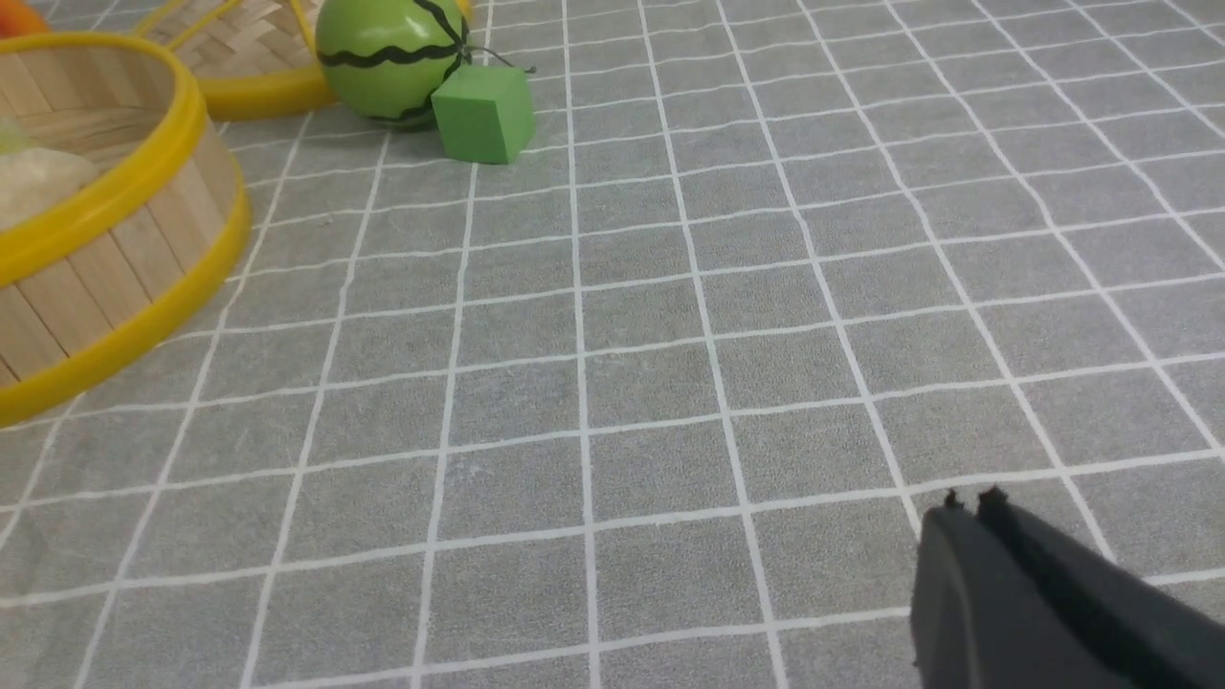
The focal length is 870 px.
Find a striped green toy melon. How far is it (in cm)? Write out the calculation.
Pixel: (389, 41)
Opposite edges: (321, 64), (460, 64)
Size in pixels = 460 - 321 = 139 px
Physical size ≈ 6.7 cm
Depth = focal length * physical size / size in pixels = 870 * 6.7 / 139 = 41.9 cm
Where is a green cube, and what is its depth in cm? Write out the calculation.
Pixel: (482, 99)
Opposite edges: (434, 114), (533, 114)
Size in pixels = 533 - 434 = 99 px
Physical size ≈ 4.9 cm
Depth = focal length * physical size / size in pixels = 870 * 4.9 / 99 = 43.1 cm
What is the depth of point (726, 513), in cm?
26.6
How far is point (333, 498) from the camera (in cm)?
28.6
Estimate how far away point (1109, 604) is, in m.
0.087
